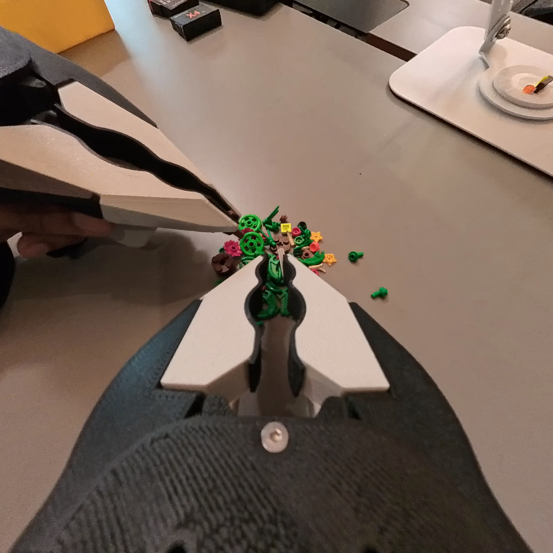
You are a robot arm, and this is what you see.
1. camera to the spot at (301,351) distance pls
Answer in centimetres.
It's 7.4 centimetres away.
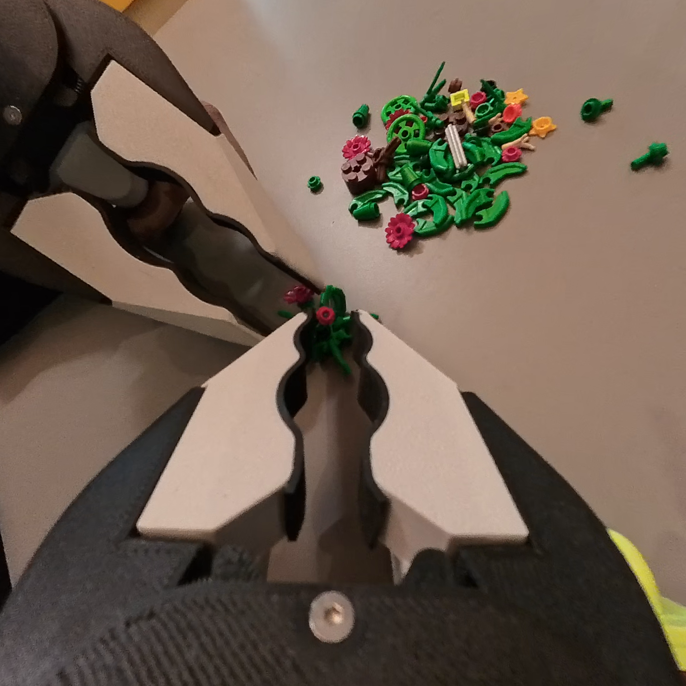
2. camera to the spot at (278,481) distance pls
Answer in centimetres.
It's 7.1 centimetres away.
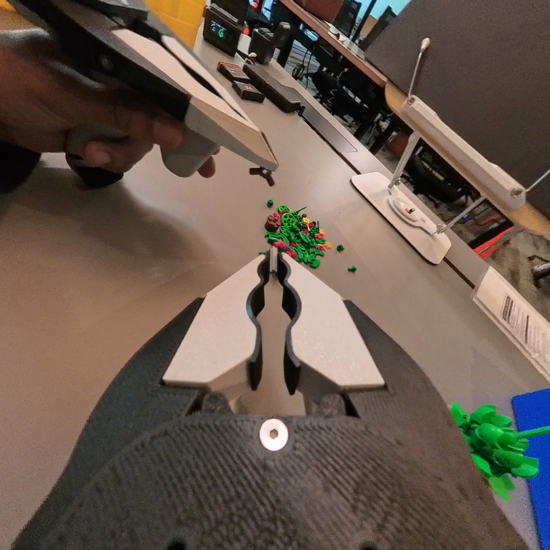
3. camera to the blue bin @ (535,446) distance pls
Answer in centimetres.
It's 23.6 centimetres away.
